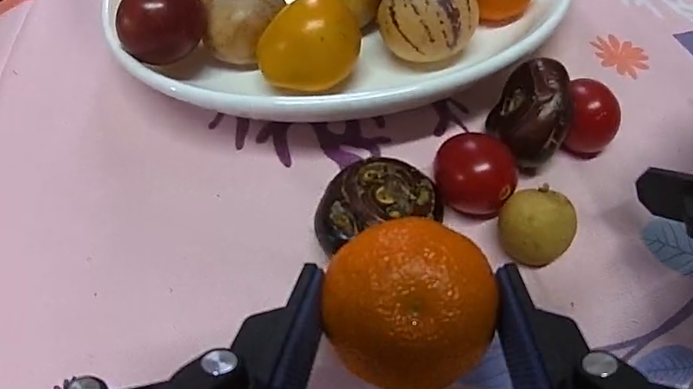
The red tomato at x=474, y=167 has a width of 2.9cm.
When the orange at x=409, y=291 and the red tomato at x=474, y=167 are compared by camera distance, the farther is the red tomato.
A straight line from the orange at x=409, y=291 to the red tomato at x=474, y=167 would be 6.7cm long.
